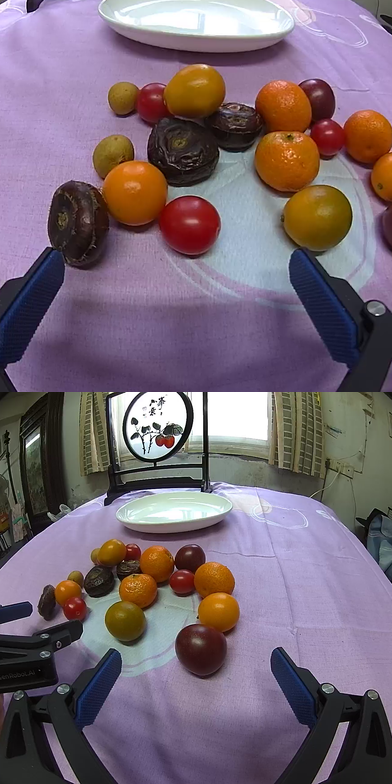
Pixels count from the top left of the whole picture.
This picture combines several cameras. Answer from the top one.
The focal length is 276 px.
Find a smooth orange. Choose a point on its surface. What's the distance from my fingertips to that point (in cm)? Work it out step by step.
Where the fingertips would meet: at (175, 245), depth ≈ 13.1 cm
Smooth orange: at (136, 193), depth ≈ 13.4 cm
Forward = object depth - fingertip depth = 13.4 - 13.1 = 0.3 cm
Right of the fingertips ≈ -2.0 cm
Down from the fingertips ≈ -2.5 cm
Distance = √(forward² + right² + down²) = √(0.3² + (-2.0)² + (-2.5)²) = 3.2 cm
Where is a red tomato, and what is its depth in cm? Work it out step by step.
Pixel: (190, 224)
Edge pixels: (161, 210), (217, 239)
Size in pixels = √((217 - 161)² + (239 - 210)²) = 63 px
True size ≈ 3.1 cm
Depth = focal length × true size / size in pixels = 276 × 3.1 / 63 = 13.6 cm
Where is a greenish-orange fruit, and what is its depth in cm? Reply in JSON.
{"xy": [317, 218], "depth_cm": 12.6}
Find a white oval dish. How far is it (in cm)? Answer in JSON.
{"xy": [136, 27], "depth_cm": 24.1}
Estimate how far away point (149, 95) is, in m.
0.194
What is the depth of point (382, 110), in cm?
24.2
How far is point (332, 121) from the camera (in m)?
0.186
